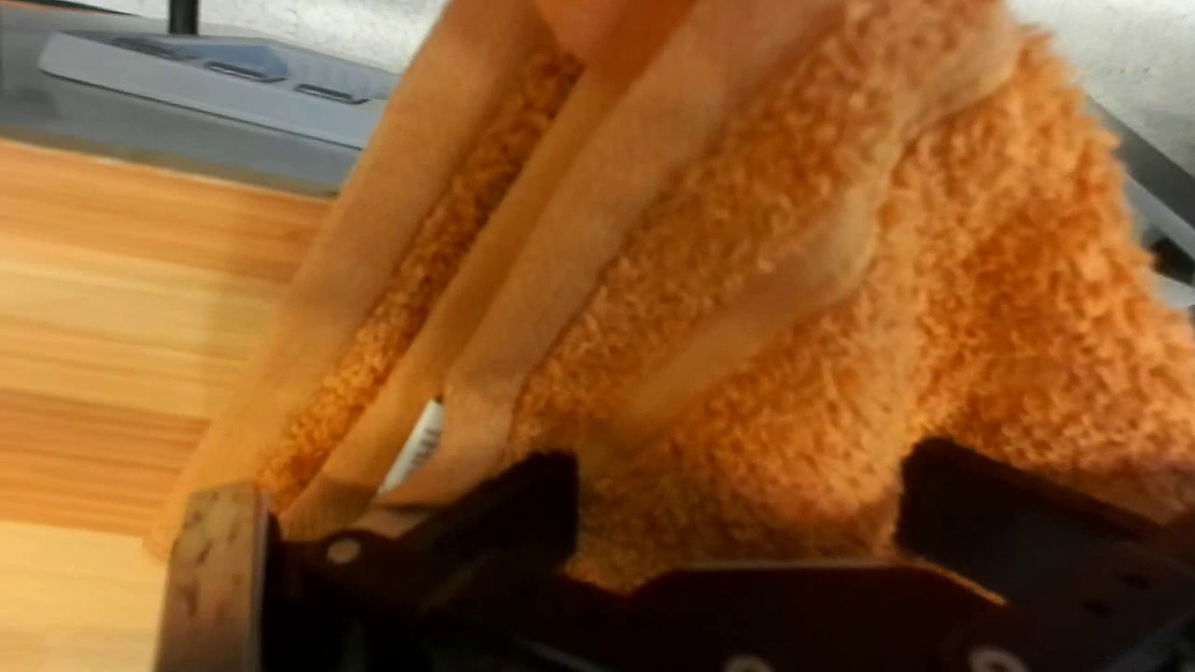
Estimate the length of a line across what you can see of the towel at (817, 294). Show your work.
Actual size ≈ 13.2 cm
Edge pixels: (291, 294), (1151, 294)
Apparent size = 1151 − 291 = 860 px
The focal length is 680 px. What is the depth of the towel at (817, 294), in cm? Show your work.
Distance from the camera = focal length × actual size / apparent size = 680 × 13.2 / 860 = 10.4 cm
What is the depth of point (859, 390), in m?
0.107
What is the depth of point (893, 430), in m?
0.111
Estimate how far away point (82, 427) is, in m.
0.129
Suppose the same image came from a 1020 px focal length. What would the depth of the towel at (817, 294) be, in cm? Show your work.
Distance from the camera = focal length × actual size / apparent size = 1020 × 13.2 / 860 = 15.7 cm
